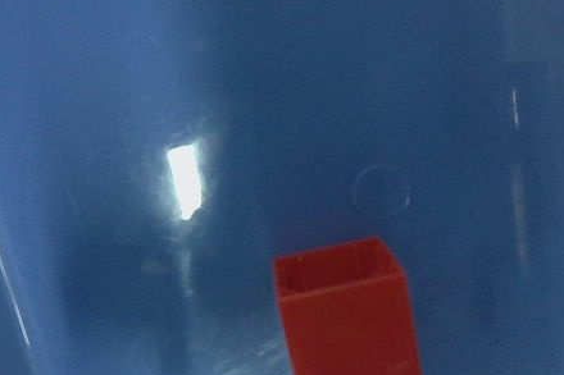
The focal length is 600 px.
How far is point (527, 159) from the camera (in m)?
0.180
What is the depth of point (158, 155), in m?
0.178
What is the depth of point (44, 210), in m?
0.180
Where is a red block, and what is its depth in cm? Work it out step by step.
Position in the image: (349, 360)
Edge pixels: (292, 370), (418, 345)
Size in pixels = sqrt((418 - 292)^2 + (370 - 345)^2) = 128 px
Physical size ≈ 3.2 cm
Depth = focal length * physical size / size in pixels = 600 * 3.2 / 128 = 15.0 cm
